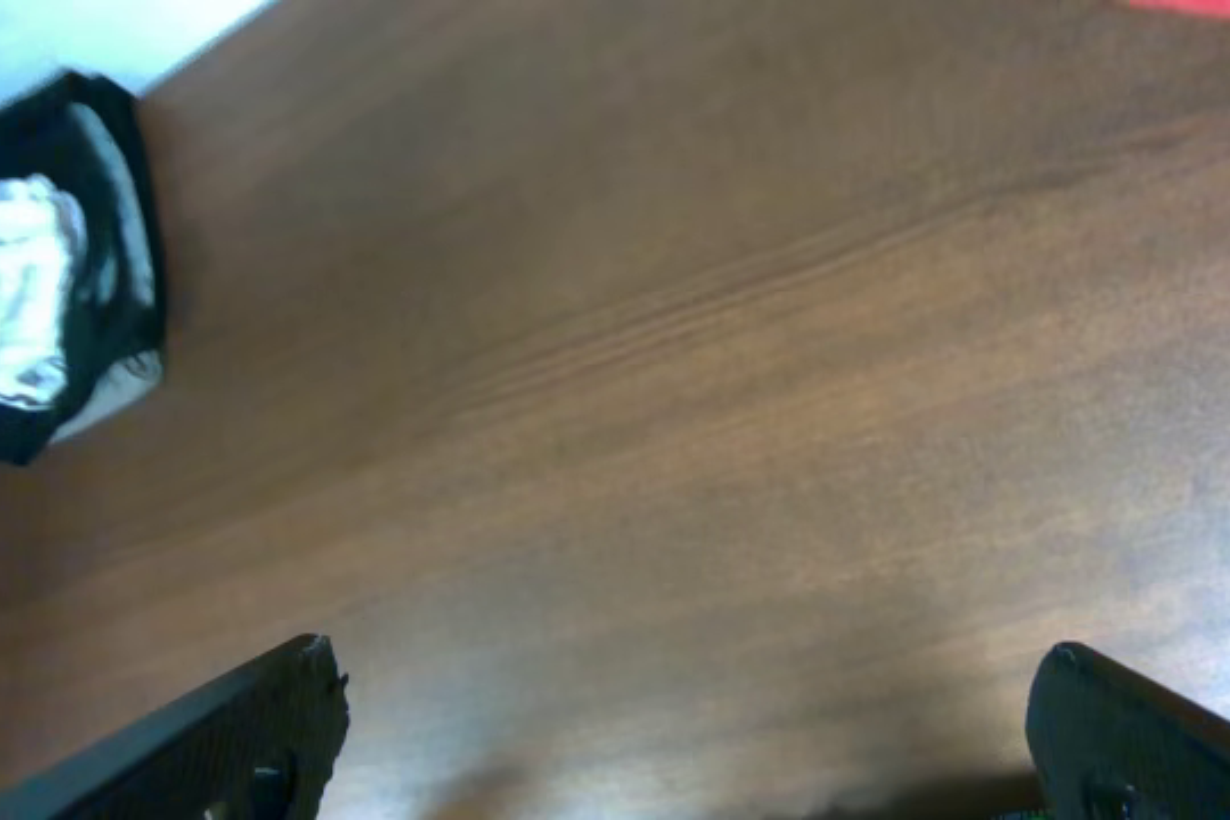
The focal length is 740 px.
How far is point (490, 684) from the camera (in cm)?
52.9
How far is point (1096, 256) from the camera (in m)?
0.404
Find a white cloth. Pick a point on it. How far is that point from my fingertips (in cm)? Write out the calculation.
Where the fingertips would meet: pixel (684, 678), depth ≈ 9.5 cm
White cloth: pixel (21, 215), depth ≈ 62.4 cm
Forward = object depth - fingertip depth = 62.4 - 9.5 = 52.9 cm
Right of the fingertips ≈ -56.6 cm
Down from the fingertips ≈ -19.8 cm
Straight-line distance = sqrt(forward^2 + right^2 + down^2) = sqrt(52.9^2 + (-56.6)^2 + (-19.8)^2) = 80.0 cm
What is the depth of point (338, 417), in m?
0.593
